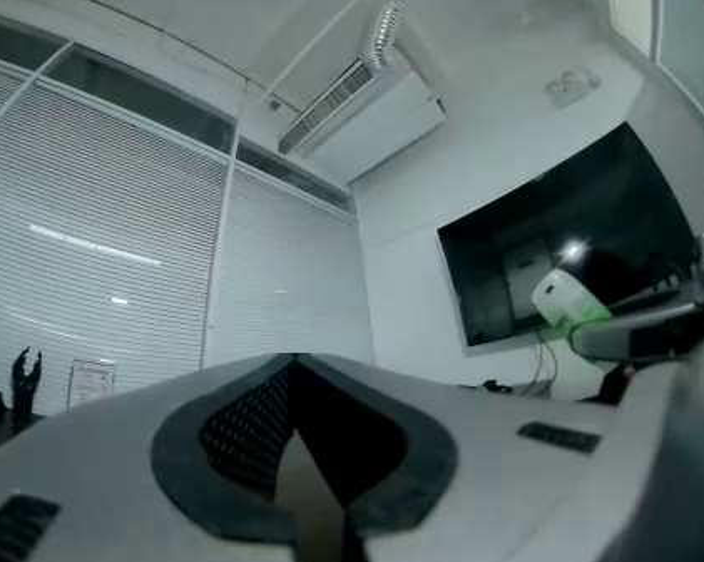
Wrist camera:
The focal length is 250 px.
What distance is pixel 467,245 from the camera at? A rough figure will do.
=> about 58in
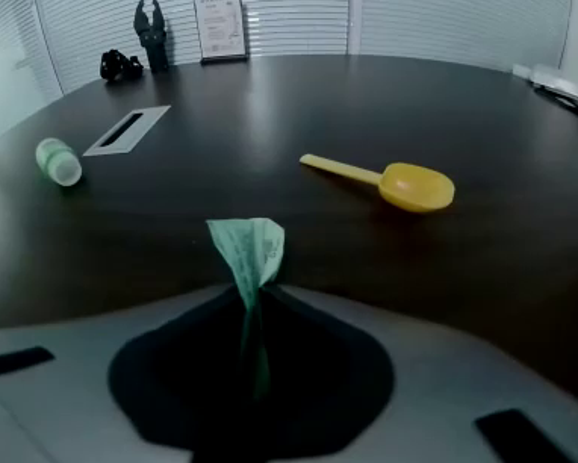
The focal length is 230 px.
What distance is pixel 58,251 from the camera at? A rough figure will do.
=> about 5in
